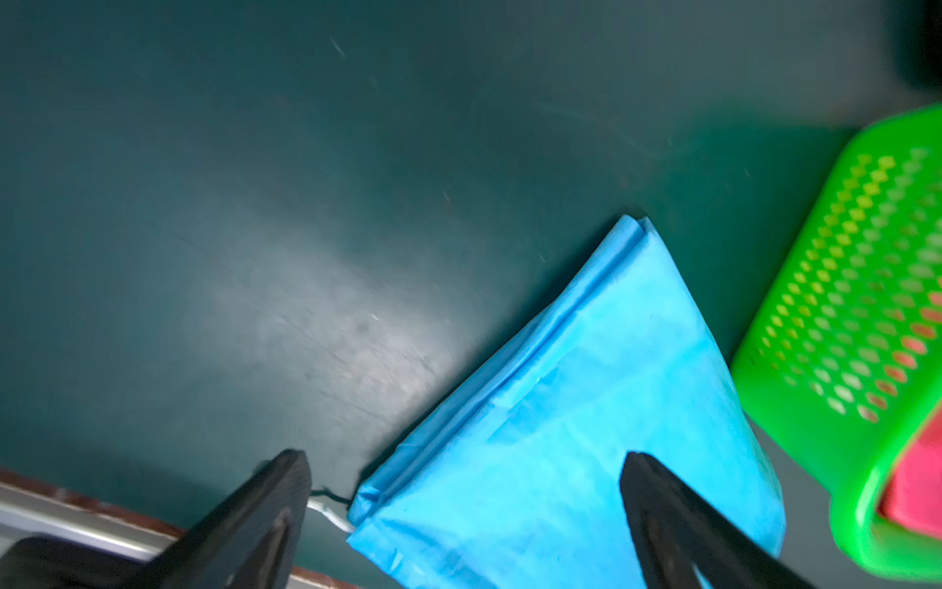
Operator: Estimate how far the basket at x=840, y=306 sits to the left or right of the gripper tips.
Robot: Maybe 21.5 cm to the right.
Operator: If I wanted my jaws lined up with the raincoat at x=587, y=398, how far would I slide sideways?
Robot: Approximately 7.2 cm to the right.
Operator: How far is the basket at x=840, y=306 beyond where the jaws currently end, along the gripper axis?
Robot: 10.3 cm or so.
